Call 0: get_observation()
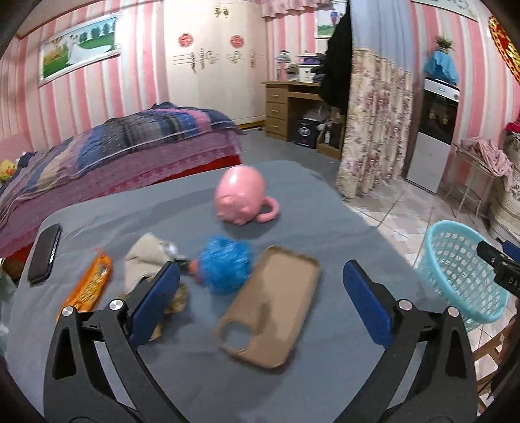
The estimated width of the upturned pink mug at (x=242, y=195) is 83 mm.
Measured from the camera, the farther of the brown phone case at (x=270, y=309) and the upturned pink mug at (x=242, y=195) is the upturned pink mug.
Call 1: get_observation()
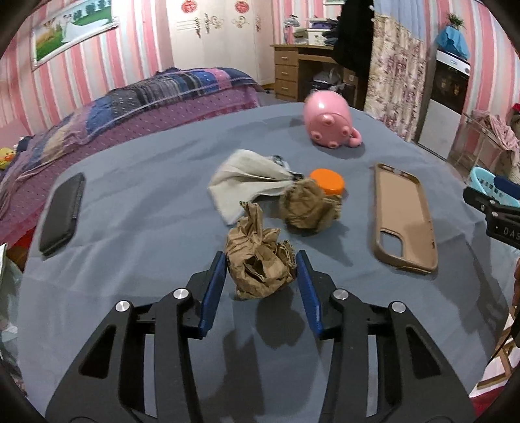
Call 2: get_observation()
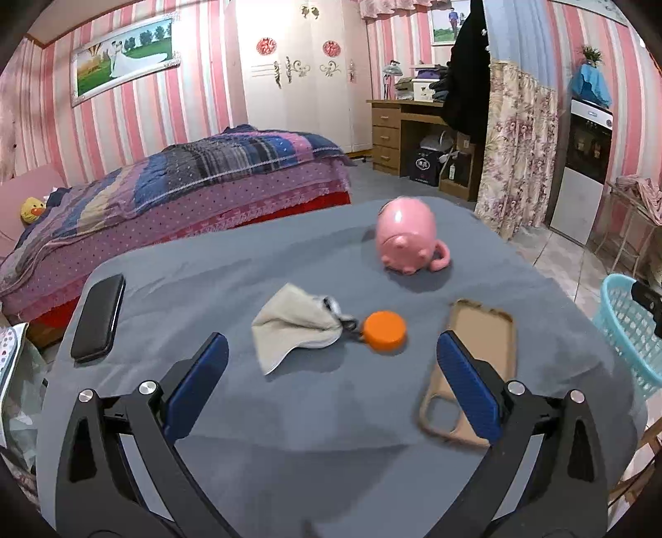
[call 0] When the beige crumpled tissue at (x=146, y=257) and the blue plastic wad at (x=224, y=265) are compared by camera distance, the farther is the beige crumpled tissue.
